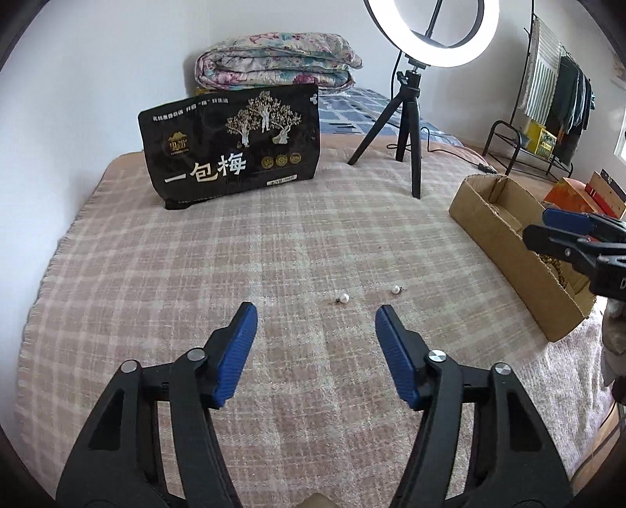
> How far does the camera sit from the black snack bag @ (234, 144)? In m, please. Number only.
0.279
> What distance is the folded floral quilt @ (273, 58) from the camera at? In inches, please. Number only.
31.2
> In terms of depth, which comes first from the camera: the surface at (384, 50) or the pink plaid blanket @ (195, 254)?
pink plaid blanket @ (195, 254)
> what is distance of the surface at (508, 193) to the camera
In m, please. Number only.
0.330
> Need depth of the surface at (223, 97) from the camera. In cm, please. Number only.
23.2
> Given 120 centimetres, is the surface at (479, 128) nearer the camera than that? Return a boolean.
false
